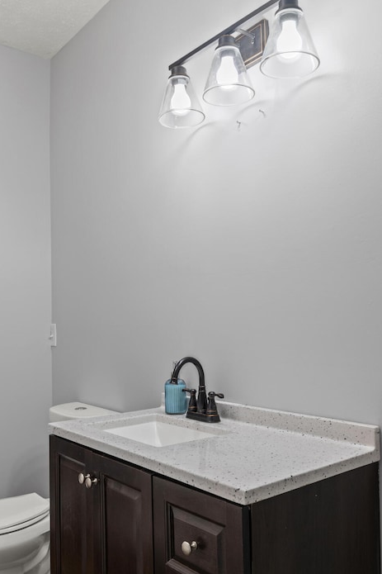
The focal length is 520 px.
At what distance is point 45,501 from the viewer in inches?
92.4

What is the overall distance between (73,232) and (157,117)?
925 mm

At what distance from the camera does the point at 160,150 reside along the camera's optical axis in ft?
7.23

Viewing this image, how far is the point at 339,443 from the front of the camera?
138cm

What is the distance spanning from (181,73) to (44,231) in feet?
5.10

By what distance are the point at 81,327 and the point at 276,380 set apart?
1.43m

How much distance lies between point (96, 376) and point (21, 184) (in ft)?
3.95

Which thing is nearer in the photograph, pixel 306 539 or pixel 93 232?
pixel 306 539

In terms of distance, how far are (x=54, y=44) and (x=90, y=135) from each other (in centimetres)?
67

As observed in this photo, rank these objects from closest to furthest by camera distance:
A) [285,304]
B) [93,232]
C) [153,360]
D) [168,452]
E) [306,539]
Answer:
[306,539] < [168,452] < [285,304] < [153,360] < [93,232]

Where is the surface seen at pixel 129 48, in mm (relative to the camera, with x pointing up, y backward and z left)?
(1058, -2427, 270)

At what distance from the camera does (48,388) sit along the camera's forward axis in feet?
10.0

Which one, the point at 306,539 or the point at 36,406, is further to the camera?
the point at 36,406

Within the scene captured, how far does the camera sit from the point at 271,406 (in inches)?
64.5

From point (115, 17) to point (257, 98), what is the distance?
118 cm

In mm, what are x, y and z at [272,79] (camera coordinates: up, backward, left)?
(647, -1687, -257)

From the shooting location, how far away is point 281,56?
153cm

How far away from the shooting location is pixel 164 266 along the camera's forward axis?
215 centimetres

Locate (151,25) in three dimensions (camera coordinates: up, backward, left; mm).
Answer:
(1090, -2283, 164)

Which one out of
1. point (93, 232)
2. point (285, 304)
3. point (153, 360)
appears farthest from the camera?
point (93, 232)

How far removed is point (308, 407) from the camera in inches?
59.7

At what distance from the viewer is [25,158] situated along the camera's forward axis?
3063 mm

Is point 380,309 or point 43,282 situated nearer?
point 380,309
